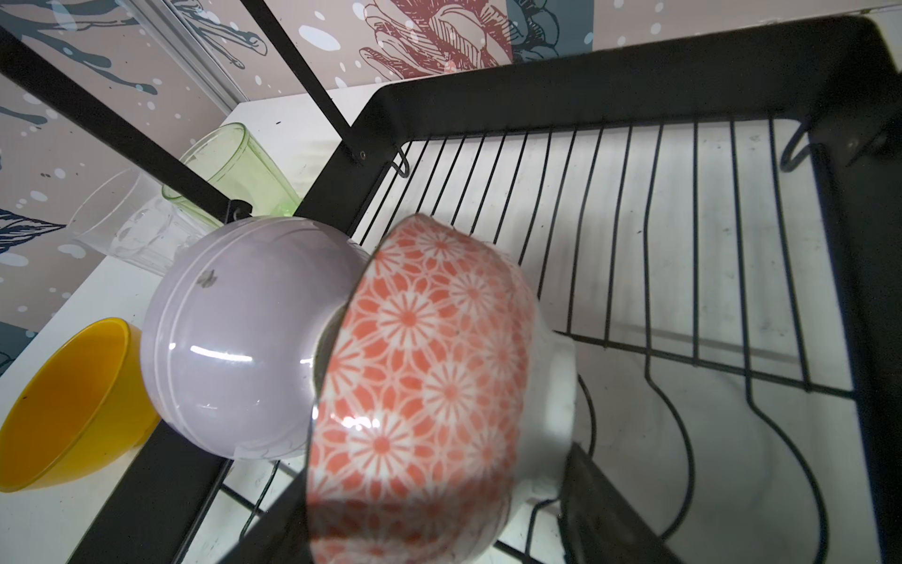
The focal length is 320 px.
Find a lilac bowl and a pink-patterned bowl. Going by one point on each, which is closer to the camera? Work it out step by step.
Lilac bowl: at (244, 342), depth ≈ 11.4 cm
Pink-patterned bowl: at (429, 365), depth ≈ 6.9 cm
Compare the depths: 6.9 < 11.4
Closer to the camera: pink-patterned bowl
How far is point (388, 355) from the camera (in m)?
0.069
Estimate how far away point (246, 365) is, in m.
0.113
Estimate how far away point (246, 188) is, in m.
0.257
